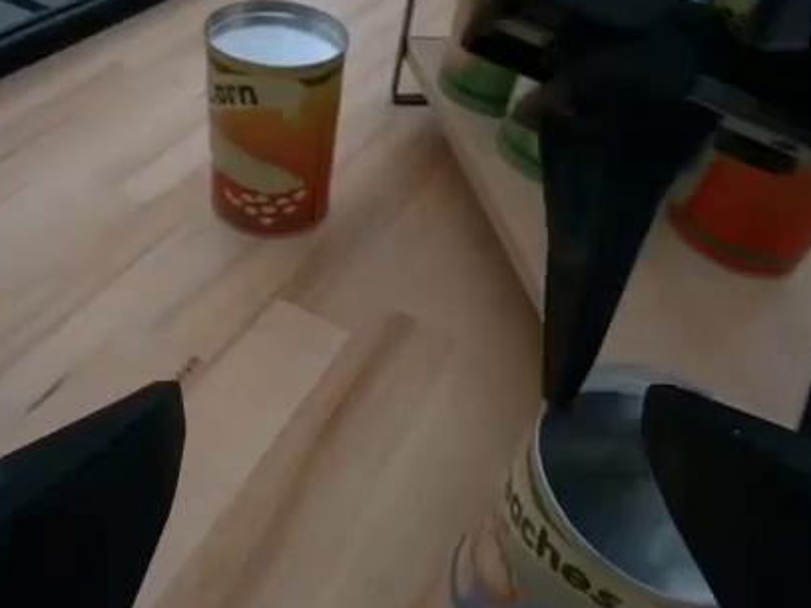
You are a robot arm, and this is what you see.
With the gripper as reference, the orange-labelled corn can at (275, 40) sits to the left.
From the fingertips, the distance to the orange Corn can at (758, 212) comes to 0.255 m.
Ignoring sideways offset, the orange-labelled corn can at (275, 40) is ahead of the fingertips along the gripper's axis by 0.226 m.
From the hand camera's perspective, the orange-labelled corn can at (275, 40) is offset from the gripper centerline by 0.069 m up.
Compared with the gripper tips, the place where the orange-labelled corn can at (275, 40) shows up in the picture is higher.
